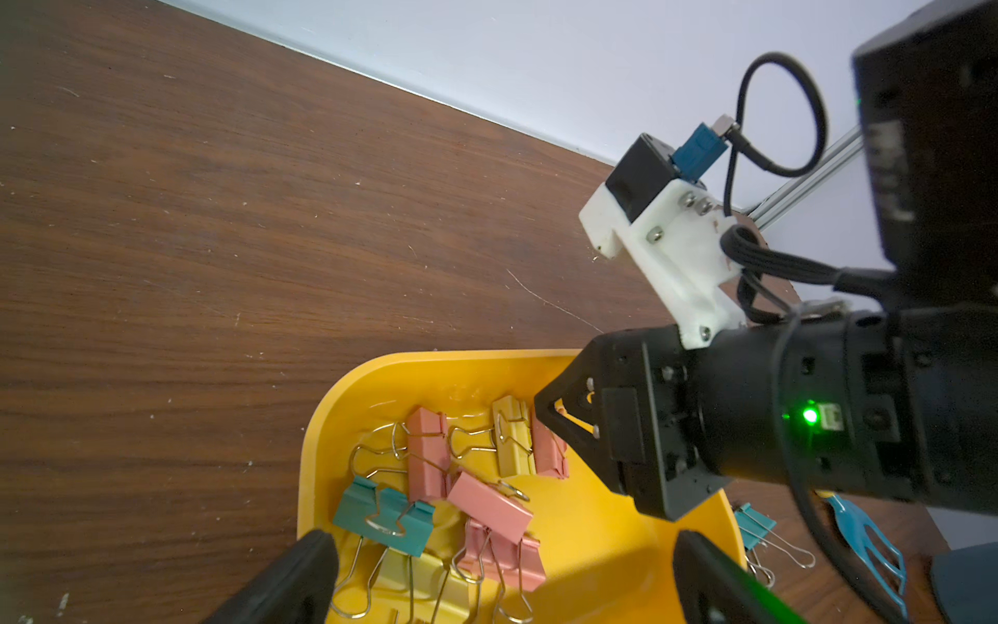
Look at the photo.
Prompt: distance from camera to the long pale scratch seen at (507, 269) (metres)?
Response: 0.346 metres

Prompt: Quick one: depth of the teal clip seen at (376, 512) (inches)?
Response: 7.5 inches

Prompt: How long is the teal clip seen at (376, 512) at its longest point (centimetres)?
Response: 5.1 centimetres

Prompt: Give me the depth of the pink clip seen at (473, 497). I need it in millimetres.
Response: 209 millimetres

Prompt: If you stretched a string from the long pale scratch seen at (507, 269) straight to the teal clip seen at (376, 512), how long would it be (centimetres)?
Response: 22.9 centimetres

